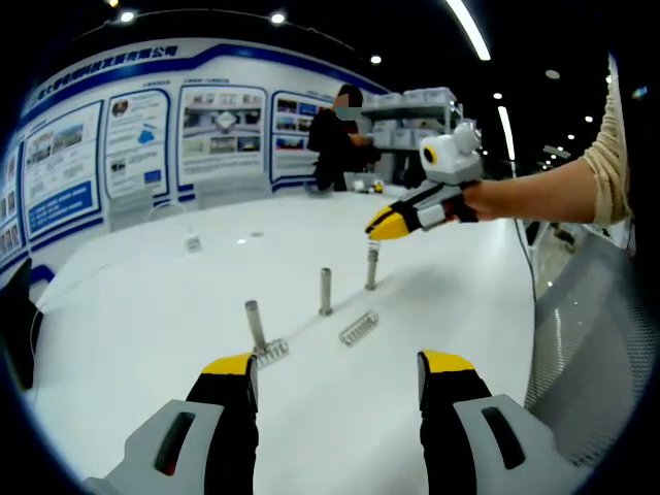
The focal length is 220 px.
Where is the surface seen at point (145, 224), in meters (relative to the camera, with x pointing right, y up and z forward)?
(-0.809, 0.123, 0.680)

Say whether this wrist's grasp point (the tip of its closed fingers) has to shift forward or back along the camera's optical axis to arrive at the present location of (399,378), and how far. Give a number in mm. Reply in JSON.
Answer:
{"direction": "forward", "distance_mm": 52}

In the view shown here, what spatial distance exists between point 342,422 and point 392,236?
211mm

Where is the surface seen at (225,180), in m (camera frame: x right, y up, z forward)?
(-0.556, 0.369, 0.984)

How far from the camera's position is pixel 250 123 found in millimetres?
1849

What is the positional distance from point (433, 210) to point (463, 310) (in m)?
0.144

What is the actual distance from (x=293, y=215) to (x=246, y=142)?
170.2cm

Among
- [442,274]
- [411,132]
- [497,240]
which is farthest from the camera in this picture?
[411,132]

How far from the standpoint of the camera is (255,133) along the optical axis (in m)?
1.934

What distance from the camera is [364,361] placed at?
0.624 feet

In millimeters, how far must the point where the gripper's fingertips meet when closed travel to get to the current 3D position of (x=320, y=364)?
86

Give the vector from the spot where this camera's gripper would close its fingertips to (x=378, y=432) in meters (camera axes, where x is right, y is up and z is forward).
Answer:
(0.030, -0.075, 0.004)

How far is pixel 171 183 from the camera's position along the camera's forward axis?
60.44 inches

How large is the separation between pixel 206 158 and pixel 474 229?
7.103 feet

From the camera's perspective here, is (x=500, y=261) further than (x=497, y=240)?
No

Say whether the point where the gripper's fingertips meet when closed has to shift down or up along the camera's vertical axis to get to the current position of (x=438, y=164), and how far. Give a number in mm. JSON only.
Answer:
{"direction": "up", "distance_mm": 172}

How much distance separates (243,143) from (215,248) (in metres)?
1.929

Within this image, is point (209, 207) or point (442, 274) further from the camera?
point (209, 207)

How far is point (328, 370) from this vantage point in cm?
18.0

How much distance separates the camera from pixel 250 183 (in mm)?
1082

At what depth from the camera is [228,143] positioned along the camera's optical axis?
1788 millimetres

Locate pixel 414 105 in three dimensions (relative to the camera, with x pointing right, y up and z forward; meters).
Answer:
(0.961, 1.764, 2.067)

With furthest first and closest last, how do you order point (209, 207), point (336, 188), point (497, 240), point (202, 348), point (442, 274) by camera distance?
point (336, 188)
point (209, 207)
point (497, 240)
point (442, 274)
point (202, 348)

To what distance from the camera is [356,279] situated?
33.9 cm

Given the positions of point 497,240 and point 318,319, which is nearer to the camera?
point 318,319

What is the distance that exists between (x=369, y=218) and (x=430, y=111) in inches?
93.40

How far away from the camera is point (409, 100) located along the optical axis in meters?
2.120
